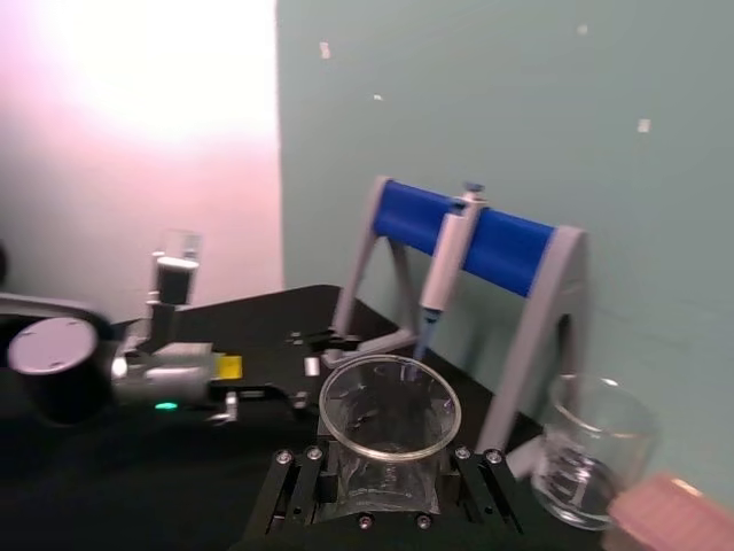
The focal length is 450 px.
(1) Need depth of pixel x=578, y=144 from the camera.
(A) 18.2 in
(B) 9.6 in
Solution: (A) 18.2 in
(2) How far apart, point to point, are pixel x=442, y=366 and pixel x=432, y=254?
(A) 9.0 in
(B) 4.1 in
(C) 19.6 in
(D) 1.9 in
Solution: (A) 9.0 in
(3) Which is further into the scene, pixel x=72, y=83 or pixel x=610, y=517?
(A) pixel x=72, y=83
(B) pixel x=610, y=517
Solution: (A) pixel x=72, y=83
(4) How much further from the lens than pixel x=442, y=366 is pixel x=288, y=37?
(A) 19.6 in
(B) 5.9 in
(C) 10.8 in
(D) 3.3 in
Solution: (C) 10.8 in
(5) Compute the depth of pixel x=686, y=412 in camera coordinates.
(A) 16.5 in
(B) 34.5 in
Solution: (A) 16.5 in
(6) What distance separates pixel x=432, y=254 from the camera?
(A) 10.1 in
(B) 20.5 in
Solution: (B) 20.5 in
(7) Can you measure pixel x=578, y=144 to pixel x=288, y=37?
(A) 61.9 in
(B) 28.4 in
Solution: (B) 28.4 in
